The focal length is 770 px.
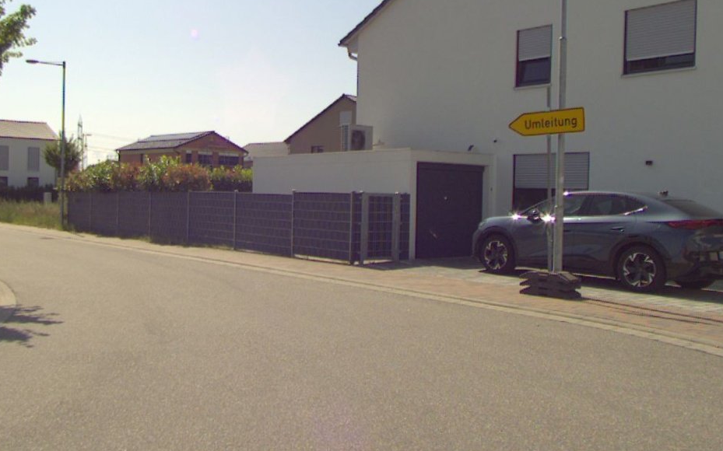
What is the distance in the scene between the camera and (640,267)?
43.4 feet

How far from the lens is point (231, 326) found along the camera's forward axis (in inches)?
347

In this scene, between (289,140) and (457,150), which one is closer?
(457,150)

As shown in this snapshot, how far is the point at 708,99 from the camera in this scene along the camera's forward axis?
16079mm

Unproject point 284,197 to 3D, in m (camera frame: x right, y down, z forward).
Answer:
(-1.84, -0.64, 18.17)

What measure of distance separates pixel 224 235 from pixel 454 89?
698 centimetres

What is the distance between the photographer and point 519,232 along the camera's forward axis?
48.4ft

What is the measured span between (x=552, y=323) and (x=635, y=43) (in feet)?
31.0

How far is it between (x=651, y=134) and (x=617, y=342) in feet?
31.0

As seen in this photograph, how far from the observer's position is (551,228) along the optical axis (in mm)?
14375

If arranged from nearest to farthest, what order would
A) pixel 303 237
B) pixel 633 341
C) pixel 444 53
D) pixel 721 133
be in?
pixel 633 341
pixel 721 133
pixel 303 237
pixel 444 53

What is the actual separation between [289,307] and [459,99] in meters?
11.4

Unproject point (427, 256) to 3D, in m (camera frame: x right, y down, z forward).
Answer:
(1.40, 0.67, 17.62)

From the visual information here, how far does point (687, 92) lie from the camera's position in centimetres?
1632

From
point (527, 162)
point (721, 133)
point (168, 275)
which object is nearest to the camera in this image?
point (168, 275)

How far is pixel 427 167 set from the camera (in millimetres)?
18060

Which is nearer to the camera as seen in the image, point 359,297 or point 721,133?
point 359,297

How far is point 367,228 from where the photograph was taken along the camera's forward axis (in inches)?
651

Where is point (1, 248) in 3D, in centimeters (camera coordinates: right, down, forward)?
(-927, 59, 1879)

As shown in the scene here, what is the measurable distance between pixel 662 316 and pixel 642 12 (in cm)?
891

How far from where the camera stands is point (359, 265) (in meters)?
15.6

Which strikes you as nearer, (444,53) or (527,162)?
(527,162)

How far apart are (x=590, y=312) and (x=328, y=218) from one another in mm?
7542
